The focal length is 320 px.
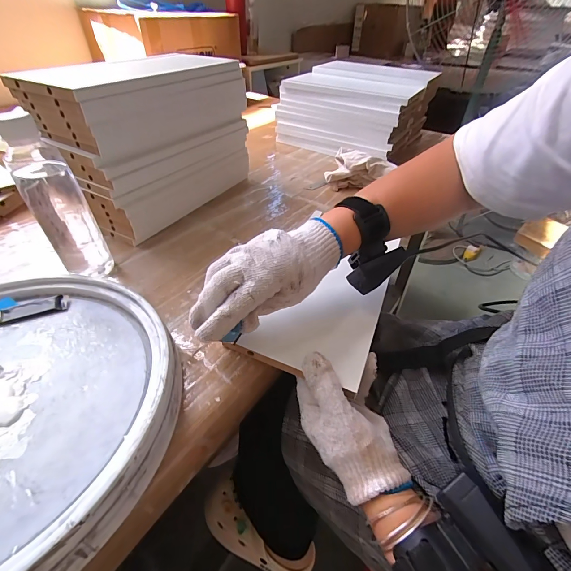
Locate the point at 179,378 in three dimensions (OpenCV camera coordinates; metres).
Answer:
(-0.097, 0.085, 0.289)

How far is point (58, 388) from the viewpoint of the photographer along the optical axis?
10.64 inches

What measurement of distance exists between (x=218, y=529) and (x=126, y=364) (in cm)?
53.6

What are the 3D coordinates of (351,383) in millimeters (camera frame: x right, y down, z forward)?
(61, 91, 295)

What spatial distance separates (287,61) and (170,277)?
1.60 m

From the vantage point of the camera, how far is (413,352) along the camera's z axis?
40.7cm

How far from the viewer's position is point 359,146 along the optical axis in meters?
0.74

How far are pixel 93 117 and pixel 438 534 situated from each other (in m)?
0.52

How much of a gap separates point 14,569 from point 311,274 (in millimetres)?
266

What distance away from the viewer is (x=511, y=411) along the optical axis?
0.623 feet

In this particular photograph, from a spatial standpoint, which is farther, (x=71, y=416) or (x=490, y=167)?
(x=490, y=167)

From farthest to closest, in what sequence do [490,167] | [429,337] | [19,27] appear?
[19,27]
[429,337]
[490,167]

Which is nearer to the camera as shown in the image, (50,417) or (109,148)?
(50,417)

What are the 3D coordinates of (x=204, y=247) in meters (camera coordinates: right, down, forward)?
(-0.120, -0.056, 0.468)

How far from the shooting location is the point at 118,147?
40.0cm

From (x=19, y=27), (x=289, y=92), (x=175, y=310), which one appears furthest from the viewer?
(x=19, y=27)

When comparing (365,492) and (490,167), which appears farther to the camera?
(490,167)

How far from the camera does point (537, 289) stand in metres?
0.21

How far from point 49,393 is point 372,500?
281 mm

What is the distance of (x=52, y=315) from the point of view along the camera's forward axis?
1.086ft

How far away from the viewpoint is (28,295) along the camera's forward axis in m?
0.35

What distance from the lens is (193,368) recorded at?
0.31 m

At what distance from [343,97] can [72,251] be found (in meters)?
0.63
